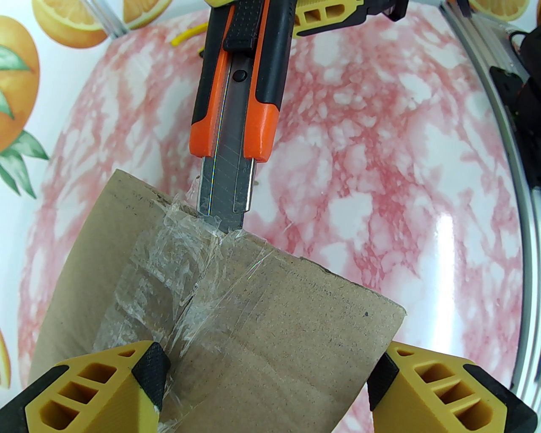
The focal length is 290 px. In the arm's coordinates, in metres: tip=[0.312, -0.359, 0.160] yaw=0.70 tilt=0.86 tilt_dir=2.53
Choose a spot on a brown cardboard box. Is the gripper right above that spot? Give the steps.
Brown cardboard box: pixel (273, 343)
Going straight down, the gripper lands at: (248, 349)
Gap right in the image ≈ 0.010 m
Gap up in the image ≈ 0.003 m
Image right, in the arm's axes = (cos(yaw), sin(yaw)) = (cos(0.70), sin(0.70)) = (0.765, 0.644)
Image up, in the arm's axes = (-sin(yaw), cos(yaw)) = (-0.644, 0.765)
Move = gap right × image right + gap up × image up = 0.010 × (0.765, 0.644) + 0.003 × (-0.644, 0.765) = (0.006, 0.009) m
Target = tip + move = (0.312, -0.359) + (0.006, 0.009) = (0.318, -0.350) m
Distance to move = √(0.006² + 0.009²) = 0.011 m
Lined up (within 0.02 m)? 0.011 < 0.02, so yes
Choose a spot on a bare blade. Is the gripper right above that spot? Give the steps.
Bare blade: pixel (226, 184)
Going straight down, the gripper lands at: (248, 349)
Gap right in the image ≈ -0.004 m
Gap up in the image ≈ 0.058 m
Image right, in the arm's axes = (cos(yaw), sin(yaw)) = (cos(0.70), sin(0.70)) = (0.765, 0.644)
Image up, in the arm's axes = (-sin(yaw), cos(yaw)) = (-0.644, 0.765)
Move = gap right × image right + gap up × image up = -0.004 × (0.765, 0.644) + 0.058 × (-0.644, 0.765) = (-0.040, 0.042) m
Target = tip + move = (0.312, -0.359) + (-0.040, 0.042) = (0.272, -0.317) m
Distance to move = √((-0.040)² + 0.042²) = 0.058 m
Lined up (within 0.02 m)? 0.058 ≥ 0.02, so no
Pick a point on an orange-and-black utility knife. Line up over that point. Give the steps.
Orange-and-black utility knife: pixel (248, 34)
Going straight down, the gripper lands at: (248, 349)
Gap right in the image ≈ 0.012 m
Gap up in the image ≈ 0.106 m
Image right, in the arm's axes = (cos(yaw), sin(yaw)) = (cos(0.70), sin(0.70)) = (0.765, 0.644)
Image up, in the arm's axes = (-sin(yaw), cos(yaw)) = (-0.644, 0.765)
Move = gap right × image right + gap up × image up = 0.012 × (0.765, 0.644) + 0.106 × (-0.644, 0.765) = (-0.059, 0.089) m
Target = tip + move = (0.312, -0.359) + (-0.059, 0.089) = (0.253, -0.270) m
Distance to move = √((-0.059)² + 0.089²) = 0.107 m
Lined up to begin with (within 0.02 m)? 0.107 ≥ 0.02, so no
